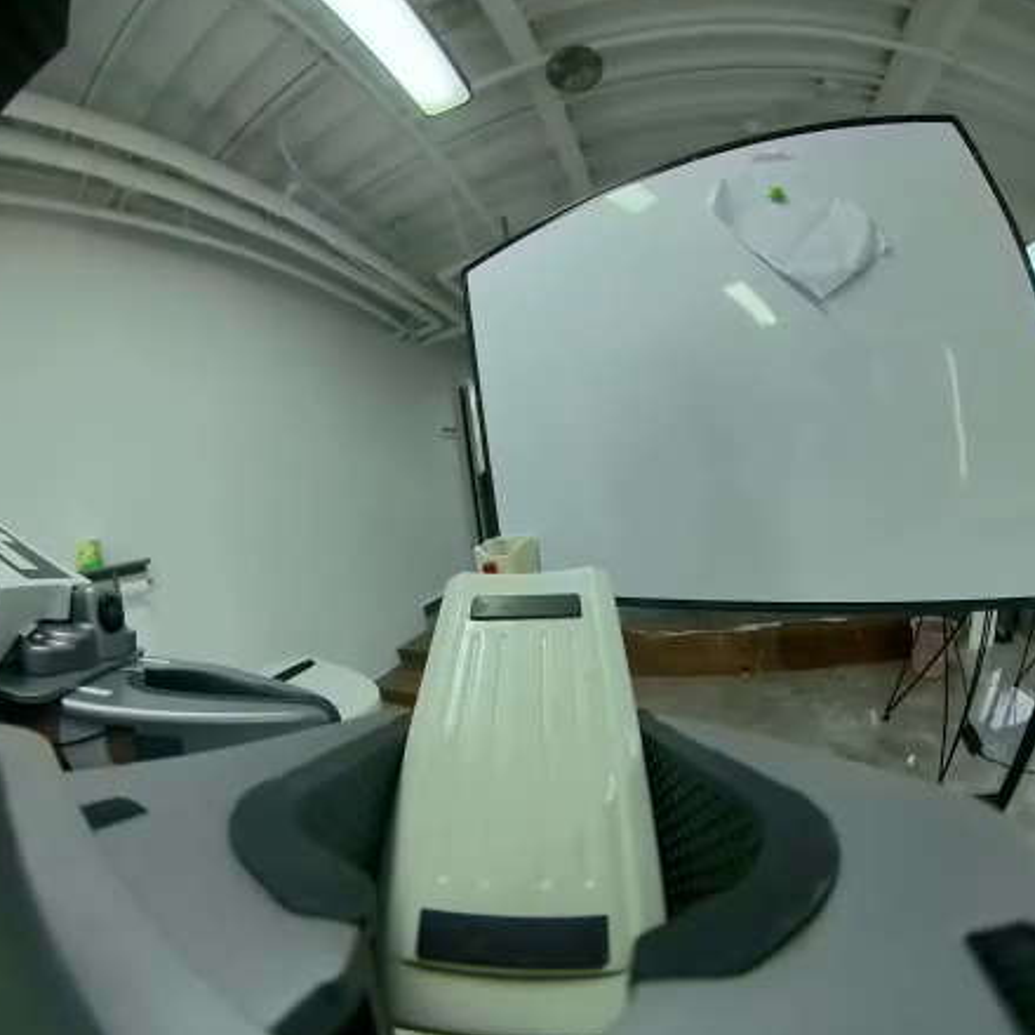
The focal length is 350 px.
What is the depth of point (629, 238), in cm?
58.9
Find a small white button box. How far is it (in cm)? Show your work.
Position in the image: (509, 556)
Edge pixels: (476, 555), (539, 555)
Size in pixels = 539 − 476 = 63 px
Real size ≈ 14.8 cm
Depth = focal length × real size / size in pixels = 350 × 14.8 / 63 = 82.2 cm
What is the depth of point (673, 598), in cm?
68.0
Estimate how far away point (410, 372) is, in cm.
272.5
